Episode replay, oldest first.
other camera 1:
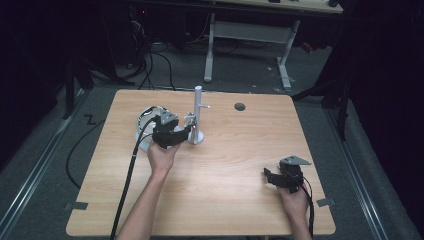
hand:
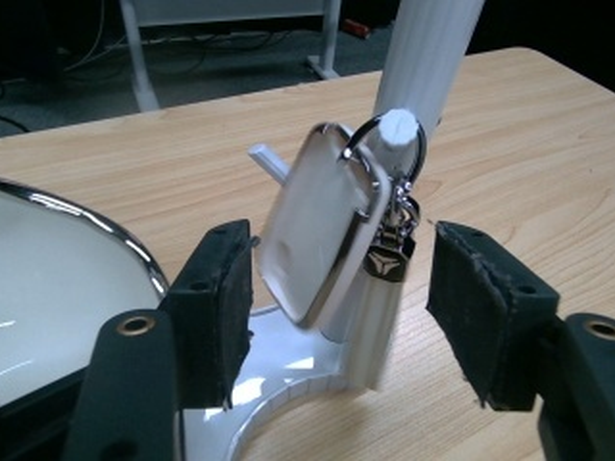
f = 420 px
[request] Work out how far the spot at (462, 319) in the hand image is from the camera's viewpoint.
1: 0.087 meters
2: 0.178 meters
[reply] 1
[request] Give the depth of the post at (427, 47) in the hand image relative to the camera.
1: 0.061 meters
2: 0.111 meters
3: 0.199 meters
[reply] 2
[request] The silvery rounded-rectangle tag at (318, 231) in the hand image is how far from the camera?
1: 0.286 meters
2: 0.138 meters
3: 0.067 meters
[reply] 2
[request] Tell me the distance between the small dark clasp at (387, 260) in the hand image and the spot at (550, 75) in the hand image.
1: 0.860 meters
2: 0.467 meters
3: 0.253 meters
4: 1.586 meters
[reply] 2
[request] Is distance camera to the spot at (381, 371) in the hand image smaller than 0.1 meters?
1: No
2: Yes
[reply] 1
